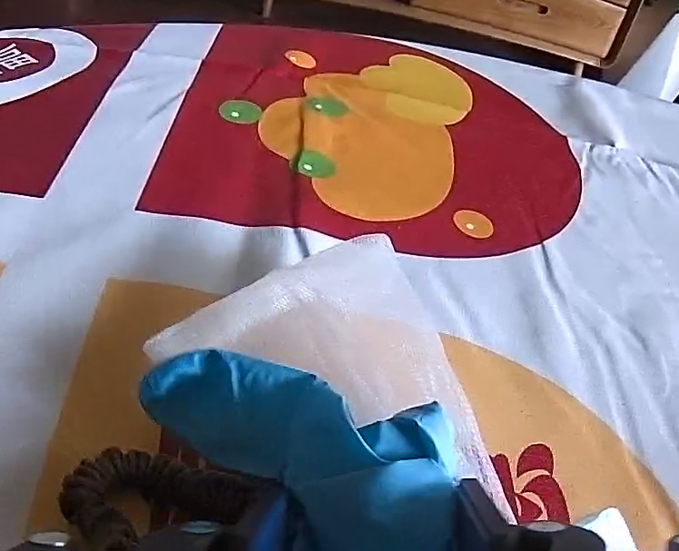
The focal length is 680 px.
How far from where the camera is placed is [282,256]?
26.0cm

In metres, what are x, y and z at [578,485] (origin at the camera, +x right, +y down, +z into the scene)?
(0.079, 0.069, 0.208)

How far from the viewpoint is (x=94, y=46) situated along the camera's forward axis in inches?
14.20

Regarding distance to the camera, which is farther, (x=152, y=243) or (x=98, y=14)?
(x=98, y=14)

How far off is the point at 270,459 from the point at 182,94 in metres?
0.238

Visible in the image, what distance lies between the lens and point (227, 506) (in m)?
0.159

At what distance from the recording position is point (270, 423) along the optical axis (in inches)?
5.88

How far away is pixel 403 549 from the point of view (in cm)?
12.2

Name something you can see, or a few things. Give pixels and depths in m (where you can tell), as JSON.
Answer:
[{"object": "dark braided hair tie", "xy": [125, 481]}, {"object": "blue glove", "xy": [341, 454], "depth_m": 0.136}, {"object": "white foam sheet", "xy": [324, 309]}]

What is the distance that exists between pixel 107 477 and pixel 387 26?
1529 mm

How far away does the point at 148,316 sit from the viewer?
225 millimetres

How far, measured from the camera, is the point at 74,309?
0.220m

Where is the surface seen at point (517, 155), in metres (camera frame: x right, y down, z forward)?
(0.097, -0.067, 0.361)

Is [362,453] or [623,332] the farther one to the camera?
[623,332]

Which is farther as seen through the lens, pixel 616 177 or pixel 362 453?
pixel 616 177

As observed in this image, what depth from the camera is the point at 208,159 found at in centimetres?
29.9

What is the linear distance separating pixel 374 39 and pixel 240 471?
35.2 cm

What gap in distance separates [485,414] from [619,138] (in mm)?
267
